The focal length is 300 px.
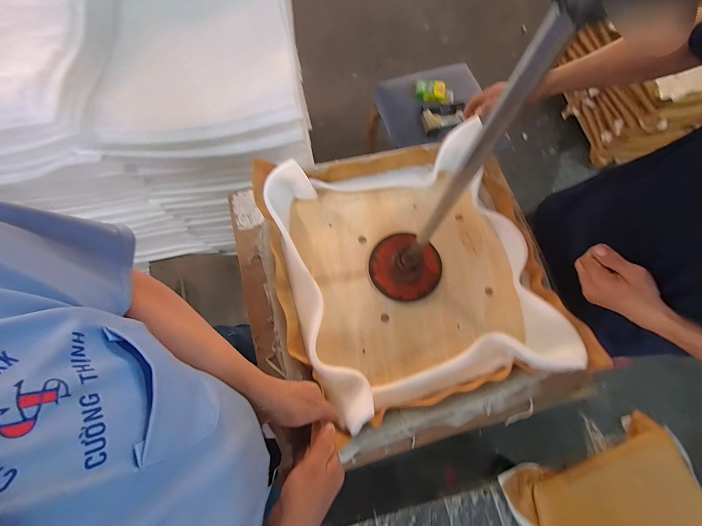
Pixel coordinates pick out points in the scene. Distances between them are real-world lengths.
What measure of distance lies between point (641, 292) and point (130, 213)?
1.390 meters

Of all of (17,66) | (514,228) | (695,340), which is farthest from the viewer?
(17,66)

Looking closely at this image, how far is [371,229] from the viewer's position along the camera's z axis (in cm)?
64.1

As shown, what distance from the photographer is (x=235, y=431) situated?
1.034 ft

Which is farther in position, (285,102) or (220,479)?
(285,102)

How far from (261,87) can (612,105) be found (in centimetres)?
204.2

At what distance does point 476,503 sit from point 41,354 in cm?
97.3

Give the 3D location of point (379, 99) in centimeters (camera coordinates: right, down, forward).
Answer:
(12.3, -69.2, 127.2)

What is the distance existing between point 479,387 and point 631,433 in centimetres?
69.3

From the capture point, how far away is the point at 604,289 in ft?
1.531

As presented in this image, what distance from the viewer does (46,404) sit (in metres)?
0.159

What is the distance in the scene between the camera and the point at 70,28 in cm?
80.7

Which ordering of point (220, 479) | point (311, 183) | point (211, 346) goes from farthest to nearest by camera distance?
point (311, 183)
point (211, 346)
point (220, 479)

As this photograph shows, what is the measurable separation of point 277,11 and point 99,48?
514 millimetres

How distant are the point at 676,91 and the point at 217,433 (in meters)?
2.273

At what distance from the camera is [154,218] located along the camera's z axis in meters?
1.128

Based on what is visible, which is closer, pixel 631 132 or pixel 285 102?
pixel 285 102

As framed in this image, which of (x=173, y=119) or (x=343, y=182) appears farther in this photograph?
(x=173, y=119)

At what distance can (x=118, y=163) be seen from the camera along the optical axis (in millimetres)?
851

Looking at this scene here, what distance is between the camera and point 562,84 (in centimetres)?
55.2

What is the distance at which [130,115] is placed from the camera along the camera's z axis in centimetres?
80.2

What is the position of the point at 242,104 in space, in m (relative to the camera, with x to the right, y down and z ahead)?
(-0.287, -0.421, 0.796)

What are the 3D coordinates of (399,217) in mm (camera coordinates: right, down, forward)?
(104, -98, 644)
